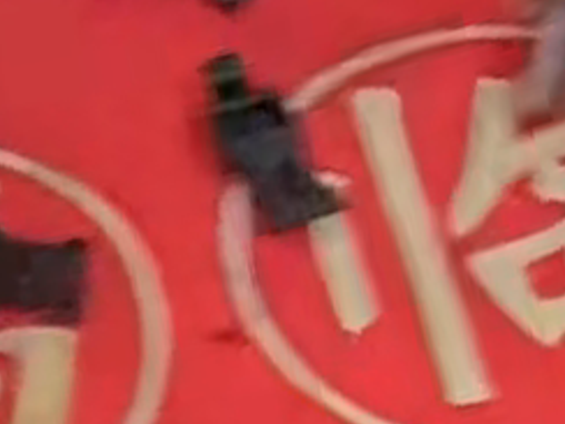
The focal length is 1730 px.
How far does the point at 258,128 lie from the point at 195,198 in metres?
0.025

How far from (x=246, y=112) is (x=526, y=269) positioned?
8.2 cm

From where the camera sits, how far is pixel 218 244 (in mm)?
424

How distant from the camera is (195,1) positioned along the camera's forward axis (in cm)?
47.9

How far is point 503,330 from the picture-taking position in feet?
1.337

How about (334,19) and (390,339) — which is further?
(334,19)

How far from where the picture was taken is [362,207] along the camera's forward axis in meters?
0.430

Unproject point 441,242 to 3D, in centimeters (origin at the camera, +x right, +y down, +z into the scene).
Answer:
(3.9, 0.7, 42.3)

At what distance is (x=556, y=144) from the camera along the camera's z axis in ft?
1.437

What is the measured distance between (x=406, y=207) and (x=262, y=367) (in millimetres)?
60

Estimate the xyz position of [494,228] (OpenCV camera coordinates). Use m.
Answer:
(0.052, 0.004, 0.426)

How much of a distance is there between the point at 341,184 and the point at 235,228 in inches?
1.13

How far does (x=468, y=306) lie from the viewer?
1.349 feet

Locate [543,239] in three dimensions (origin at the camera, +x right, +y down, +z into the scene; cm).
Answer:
(6.3, 0.7, 42.2)

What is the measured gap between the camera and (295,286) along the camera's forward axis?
415 mm

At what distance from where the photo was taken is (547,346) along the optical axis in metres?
0.405

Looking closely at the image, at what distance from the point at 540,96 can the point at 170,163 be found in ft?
0.315

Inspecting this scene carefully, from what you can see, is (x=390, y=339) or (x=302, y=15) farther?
(x=302, y=15)

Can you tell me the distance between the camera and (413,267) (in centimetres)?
41.9

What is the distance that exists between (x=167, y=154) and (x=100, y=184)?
0.063ft
